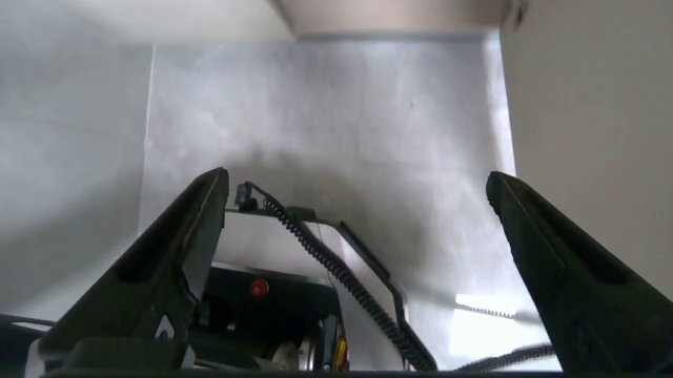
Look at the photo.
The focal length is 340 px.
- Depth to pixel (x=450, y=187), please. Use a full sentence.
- In this image, the depth of pixel (x=450, y=187) is roughly 730 mm.
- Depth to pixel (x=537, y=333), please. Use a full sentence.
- In this image, the depth of pixel (x=537, y=333) is roughly 689 mm.
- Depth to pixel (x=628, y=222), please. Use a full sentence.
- In this image, the depth of pixel (x=628, y=222) is roughly 310 mm.
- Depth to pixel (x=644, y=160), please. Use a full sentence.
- In this image, the depth of pixel (x=644, y=160) is roughly 281 mm.
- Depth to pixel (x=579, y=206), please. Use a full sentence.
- In this image, the depth of pixel (x=579, y=206) is roughly 391 mm.
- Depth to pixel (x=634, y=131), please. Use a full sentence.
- In this image, the depth of pixel (x=634, y=131) is roughly 289 mm.
